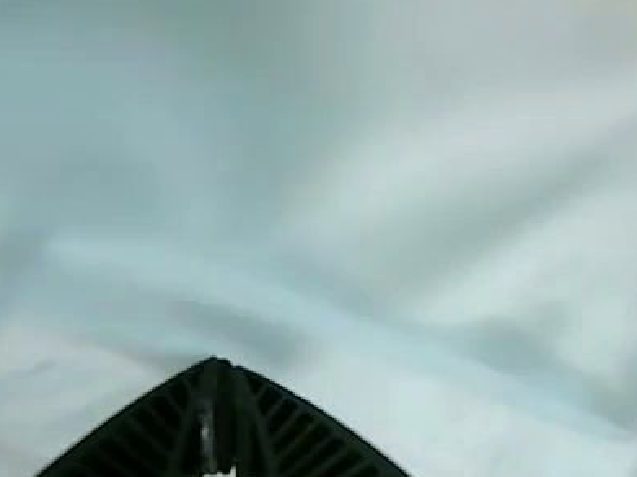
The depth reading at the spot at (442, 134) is 15 cm.
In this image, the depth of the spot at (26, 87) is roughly 14 cm.
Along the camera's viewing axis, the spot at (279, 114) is 14 cm out.
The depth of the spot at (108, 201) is 14 cm.
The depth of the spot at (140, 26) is 14 cm.
